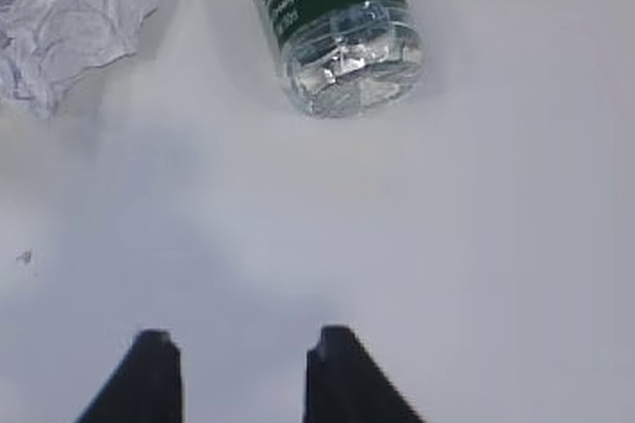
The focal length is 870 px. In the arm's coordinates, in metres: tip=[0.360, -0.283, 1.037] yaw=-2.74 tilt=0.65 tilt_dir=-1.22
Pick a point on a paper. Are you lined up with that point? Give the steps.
Paper: at (52, 18)
Spot straight below the gripper: (207, 363)
Offset right in the picture ≈ -0.066 m
Offset up in the picture ≈ 0.146 m
Picture right, in the arm's axes = (cos(yaw), sin(yaw)) = (cos(-2.74), sin(-2.74)) = (-0.920, -0.391)
Picture up, in the arm's axes = (-sin(yaw), cos(yaw)) = (0.391, -0.920)
Move = offset right · picture right + offset up · picture up = -0.066 · (-0.920, -0.391) + 0.146 · (0.391, -0.920) = (0.118, -0.109) m
Target = tip + move = (0.360, -0.283) + (0.118, -0.109) = (0.478, -0.392) m
Distance to move = √(0.118² + (-0.109)²) = 0.161 m
Lined up (within 0.02 m)? 0.161 ≥ 0.02, so no
